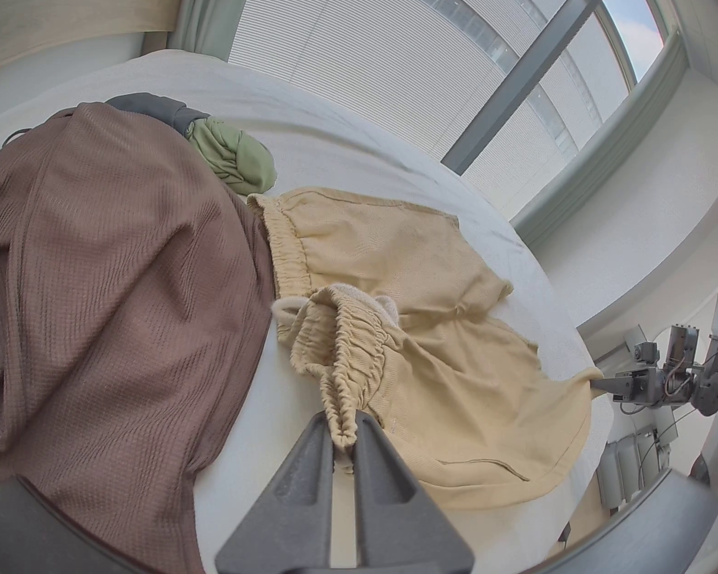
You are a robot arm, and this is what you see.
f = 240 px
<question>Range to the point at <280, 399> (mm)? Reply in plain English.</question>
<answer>The z-distance from the camera to the point at <280, 399> is 144 millimeters.</answer>
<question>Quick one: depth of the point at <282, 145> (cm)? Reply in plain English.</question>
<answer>The distance from the camera to the point at <282, 145> is 35.3 centimeters.</answer>
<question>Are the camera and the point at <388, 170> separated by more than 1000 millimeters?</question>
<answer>no</answer>
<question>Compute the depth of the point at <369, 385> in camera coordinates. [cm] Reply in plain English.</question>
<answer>The distance between the lens and the point at <369, 385> is 10.8 centimeters.</answer>
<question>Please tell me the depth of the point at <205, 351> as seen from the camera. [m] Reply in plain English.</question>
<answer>From the lens, the point at <205, 351> is about 0.126 meters away.</answer>
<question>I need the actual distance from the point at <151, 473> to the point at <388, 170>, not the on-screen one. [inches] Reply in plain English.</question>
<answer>The direct distance between the point at <151, 473> and the point at <388, 170> works out to 24.6 inches.</answer>
